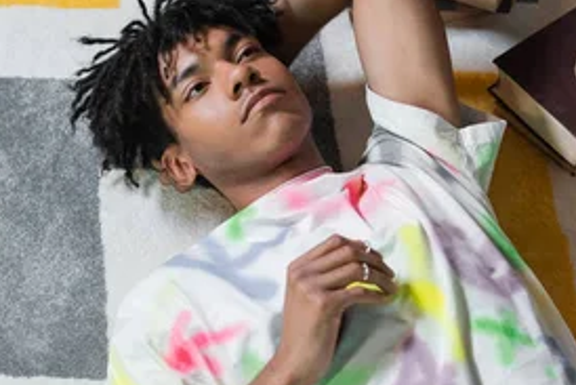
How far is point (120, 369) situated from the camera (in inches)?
66.6

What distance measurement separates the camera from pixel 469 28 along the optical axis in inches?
90.3

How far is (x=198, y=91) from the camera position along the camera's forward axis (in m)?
1.83

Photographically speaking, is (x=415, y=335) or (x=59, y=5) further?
(x=59, y=5)

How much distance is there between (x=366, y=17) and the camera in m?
1.97

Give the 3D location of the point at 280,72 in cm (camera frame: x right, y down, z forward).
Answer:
(-1, -14, 184)

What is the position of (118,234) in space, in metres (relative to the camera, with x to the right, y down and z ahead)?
(-0.22, 0.05, 2.04)

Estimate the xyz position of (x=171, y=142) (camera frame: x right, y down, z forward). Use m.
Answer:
(-0.14, -0.06, 1.91)

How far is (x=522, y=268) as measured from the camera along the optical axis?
178 cm

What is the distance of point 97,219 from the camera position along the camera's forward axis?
80.8 inches

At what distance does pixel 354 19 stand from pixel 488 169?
10.6 inches

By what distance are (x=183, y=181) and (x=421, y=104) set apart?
0.98ft

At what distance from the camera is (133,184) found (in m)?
2.04

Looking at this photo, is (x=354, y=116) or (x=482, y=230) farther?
(x=354, y=116)

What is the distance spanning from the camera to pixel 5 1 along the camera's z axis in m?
2.26

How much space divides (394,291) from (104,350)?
432mm

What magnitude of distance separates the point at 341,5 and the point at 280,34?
89 mm

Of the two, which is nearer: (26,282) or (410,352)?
(410,352)

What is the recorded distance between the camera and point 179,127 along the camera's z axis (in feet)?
6.06

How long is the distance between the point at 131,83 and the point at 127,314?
30 centimetres

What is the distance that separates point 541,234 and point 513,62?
0.24m
